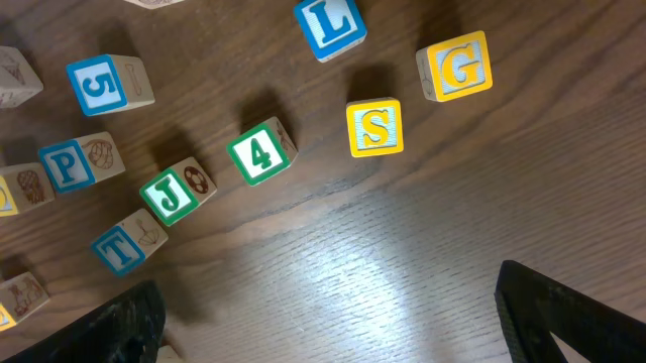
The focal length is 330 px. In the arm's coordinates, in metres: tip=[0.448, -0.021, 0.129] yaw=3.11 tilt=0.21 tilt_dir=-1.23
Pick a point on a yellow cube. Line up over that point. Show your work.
Yellow cube: pixel (373, 115)
Spot straight below the gripper: (336, 184)
Error right in the picture ~ 0.021 m
Error up in the picture ~ 0.049 m
Picture right, in the arm's axes = (cos(yaw), sin(yaw)) = (cos(3.11), sin(3.11)) = (-1.000, 0.032)
Picture up, in the arm's axes = (-sin(yaw), cos(yaw)) = (-0.032, -1.000)
Move = error right * picture right + error up * picture up = 0.021 * (-1.000, 0.032) + 0.049 * (-0.032, -1.000) = (-0.023, -0.048) m
Target = tip + move = (0.448, -0.021) + (-0.023, -0.048) = (0.425, -0.069) m
Length of the move = sqrt((-0.023)**2 + (-0.048)**2) = 0.053 m
Lined up already (within 0.02 m)? 0.053 >= 0.02, so no
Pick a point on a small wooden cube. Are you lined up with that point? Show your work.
Small wooden cube: pixel (108, 77)
Spot straight below the gripper: (336, 184)
Error right in the picture ~ -0.131 m
Error up in the picture ~ 0.070 m
Picture right, in the arm's axes = (cos(yaw), sin(yaw)) = (cos(3.11), sin(3.11)) = (-1.000, 0.032)
Picture up, in the arm's axes = (-sin(yaw), cos(yaw)) = (-0.032, -1.000)
Move = error right * picture right + error up * picture up = -0.131 * (-1.000, 0.032) + 0.070 * (-0.032, -1.000) = (0.129, -0.074) m
Target = tip + move = (0.448, -0.021) + (0.129, -0.074) = (0.577, -0.095) m
Length of the move = sqrt(0.129**2 + (-0.074)**2) = 0.149 m
Lined up (within 0.02 m)? 0.149 >= 0.02, so no
